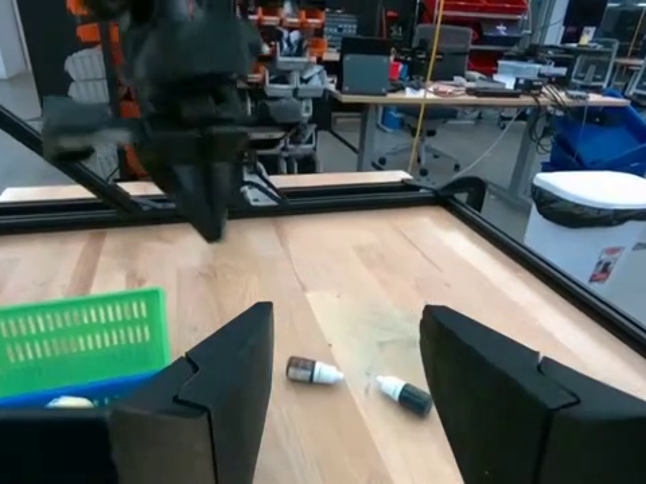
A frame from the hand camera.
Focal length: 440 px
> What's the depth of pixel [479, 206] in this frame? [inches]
31
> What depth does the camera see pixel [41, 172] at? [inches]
112
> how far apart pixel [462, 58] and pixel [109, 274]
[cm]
341
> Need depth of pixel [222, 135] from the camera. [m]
0.29
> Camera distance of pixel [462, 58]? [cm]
332
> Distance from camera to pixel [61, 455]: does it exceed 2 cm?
yes
